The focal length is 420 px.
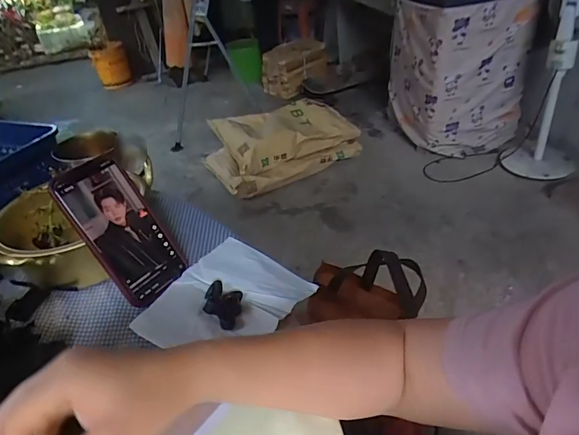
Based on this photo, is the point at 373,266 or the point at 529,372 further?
the point at 373,266

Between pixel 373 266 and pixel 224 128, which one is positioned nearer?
pixel 373 266

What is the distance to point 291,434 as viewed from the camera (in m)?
0.328

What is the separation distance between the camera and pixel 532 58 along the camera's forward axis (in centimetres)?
227.8

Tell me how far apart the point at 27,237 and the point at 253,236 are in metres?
1.250

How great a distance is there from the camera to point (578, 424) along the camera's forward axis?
0.755 ft

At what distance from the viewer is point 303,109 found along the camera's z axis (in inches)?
100.79

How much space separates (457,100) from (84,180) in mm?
2183

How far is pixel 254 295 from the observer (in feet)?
1.461

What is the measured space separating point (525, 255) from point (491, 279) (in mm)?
218

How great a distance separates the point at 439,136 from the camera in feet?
7.562

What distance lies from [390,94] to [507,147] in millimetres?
748

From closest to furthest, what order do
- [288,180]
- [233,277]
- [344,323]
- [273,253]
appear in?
[344,323], [233,277], [273,253], [288,180]

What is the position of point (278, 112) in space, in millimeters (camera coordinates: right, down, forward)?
(-67, -628, 2504)

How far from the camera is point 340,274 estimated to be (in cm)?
77.3

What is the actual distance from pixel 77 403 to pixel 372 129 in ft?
8.696

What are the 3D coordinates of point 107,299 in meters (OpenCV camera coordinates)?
(-0.203, 0.092, 0.465)

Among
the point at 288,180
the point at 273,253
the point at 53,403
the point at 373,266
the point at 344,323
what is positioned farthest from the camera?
the point at 288,180

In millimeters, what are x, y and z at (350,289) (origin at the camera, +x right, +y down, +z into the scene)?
(113, 134, 773)

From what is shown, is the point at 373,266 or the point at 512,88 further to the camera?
the point at 512,88

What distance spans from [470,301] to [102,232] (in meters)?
1.344

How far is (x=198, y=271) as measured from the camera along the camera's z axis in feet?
1.591

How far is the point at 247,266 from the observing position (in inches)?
19.11
